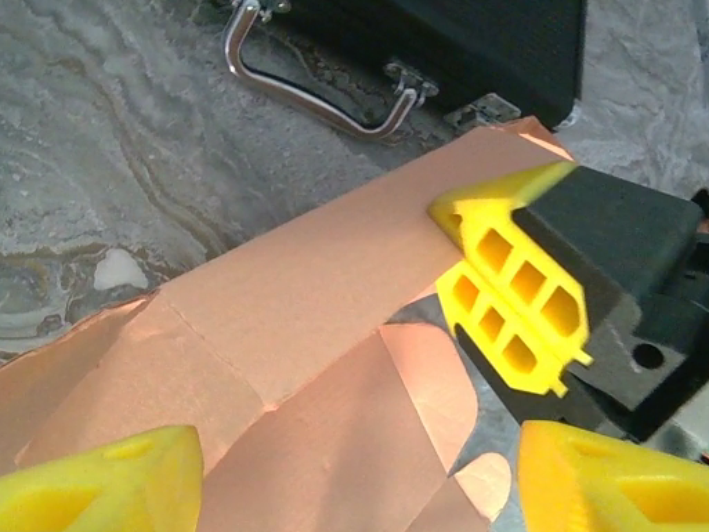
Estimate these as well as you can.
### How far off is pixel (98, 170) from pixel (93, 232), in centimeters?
Straight line: 2.7 cm.

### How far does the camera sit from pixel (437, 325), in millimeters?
Roughly 322 mm.

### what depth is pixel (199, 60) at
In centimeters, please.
Roughly 26.0 cm from the viewpoint.

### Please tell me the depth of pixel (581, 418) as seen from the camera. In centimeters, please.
It's 12.7 cm away.

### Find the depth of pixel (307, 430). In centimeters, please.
Estimated at 26.3 cm.

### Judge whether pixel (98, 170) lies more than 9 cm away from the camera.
Yes

